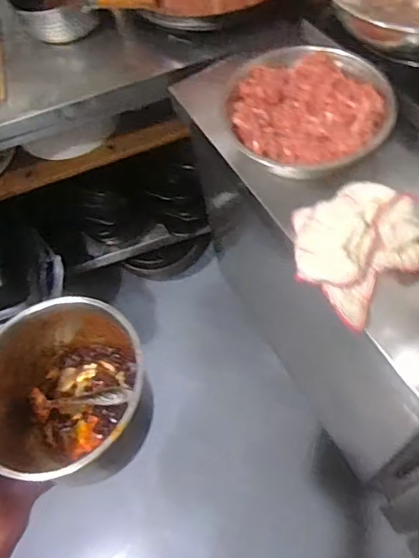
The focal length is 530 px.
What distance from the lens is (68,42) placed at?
3.306 feet

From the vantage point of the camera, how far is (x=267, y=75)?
2.482ft

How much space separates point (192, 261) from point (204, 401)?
0.378 m

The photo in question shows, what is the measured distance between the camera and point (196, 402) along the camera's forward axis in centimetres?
146.1

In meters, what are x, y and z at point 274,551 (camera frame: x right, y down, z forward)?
(0.149, 0.627, 1.294)

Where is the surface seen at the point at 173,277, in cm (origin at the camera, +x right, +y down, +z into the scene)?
(-10.2, -0.7, 151.8)

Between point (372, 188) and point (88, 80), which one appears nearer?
point (372, 188)

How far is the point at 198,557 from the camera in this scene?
1321 millimetres

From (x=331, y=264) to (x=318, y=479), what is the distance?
816 millimetres

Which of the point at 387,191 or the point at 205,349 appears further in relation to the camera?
the point at 205,349

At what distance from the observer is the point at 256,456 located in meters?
1.367

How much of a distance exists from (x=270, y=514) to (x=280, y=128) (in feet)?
3.182

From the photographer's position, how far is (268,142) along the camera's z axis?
2.345 ft

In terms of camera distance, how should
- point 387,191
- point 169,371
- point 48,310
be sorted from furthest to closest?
point 169,371
point 387,191
point 48,310

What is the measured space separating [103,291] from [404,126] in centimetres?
99.0

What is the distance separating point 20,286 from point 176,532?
0.706m

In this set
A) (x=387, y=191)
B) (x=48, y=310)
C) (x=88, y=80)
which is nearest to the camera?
(x=48, y=310)

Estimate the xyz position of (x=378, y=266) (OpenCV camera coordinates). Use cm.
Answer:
(20.3, -1.7, 64.9)

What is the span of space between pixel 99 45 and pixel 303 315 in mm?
781

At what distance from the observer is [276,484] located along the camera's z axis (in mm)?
1340

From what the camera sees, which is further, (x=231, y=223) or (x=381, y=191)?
(x=231, y=223)

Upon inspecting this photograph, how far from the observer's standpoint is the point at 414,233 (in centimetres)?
64.9

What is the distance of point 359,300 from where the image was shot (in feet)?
2.104
